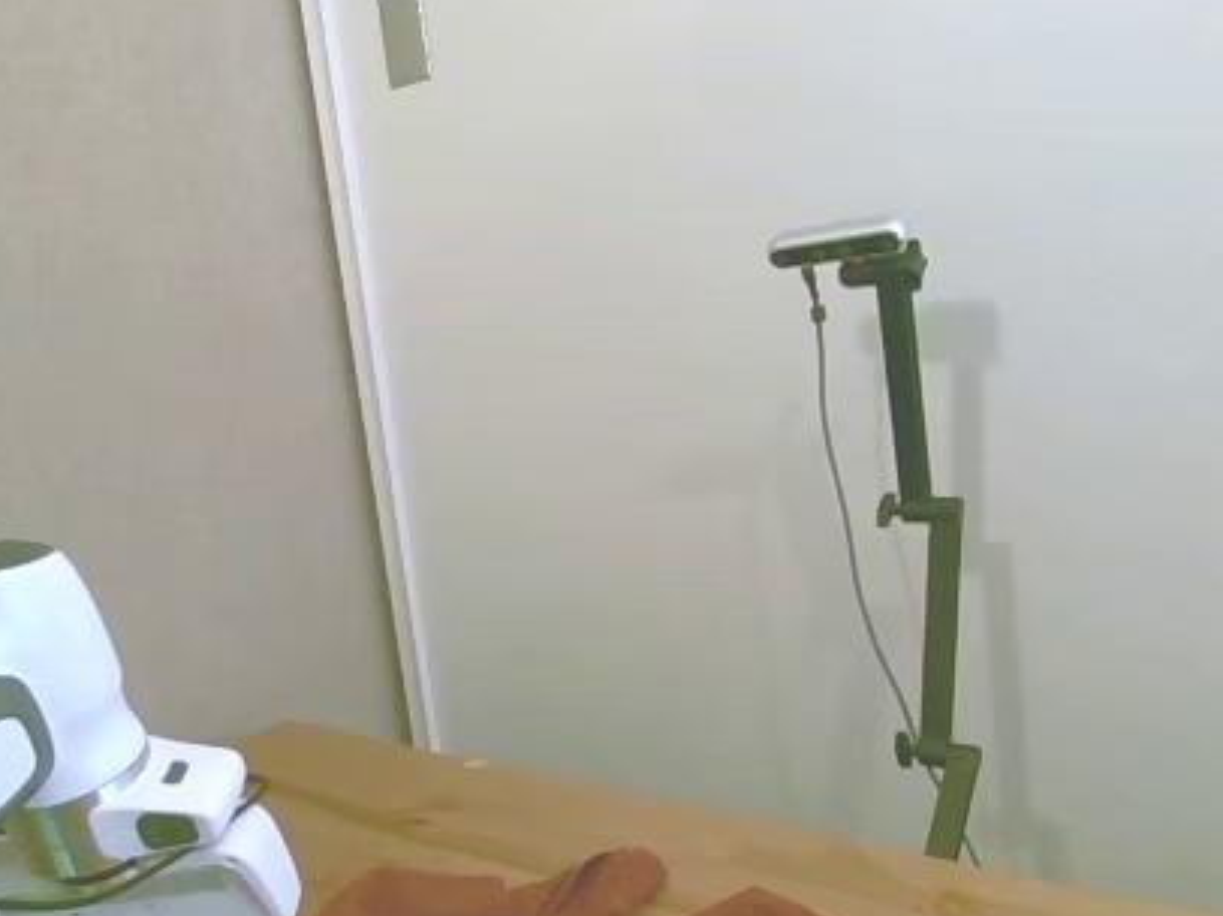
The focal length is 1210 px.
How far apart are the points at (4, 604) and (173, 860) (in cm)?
17.0
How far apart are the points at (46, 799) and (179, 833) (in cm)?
7.0
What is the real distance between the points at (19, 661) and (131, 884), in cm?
16.1
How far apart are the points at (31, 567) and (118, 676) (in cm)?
7.9
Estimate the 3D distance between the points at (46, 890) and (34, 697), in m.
0.16
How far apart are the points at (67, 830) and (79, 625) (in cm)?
11.1
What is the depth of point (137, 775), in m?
0.65
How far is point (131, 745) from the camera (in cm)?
65.3
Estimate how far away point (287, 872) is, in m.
0.69
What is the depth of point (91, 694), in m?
0.63
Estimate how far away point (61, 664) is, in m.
0.61
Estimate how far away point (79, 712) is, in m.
0.62
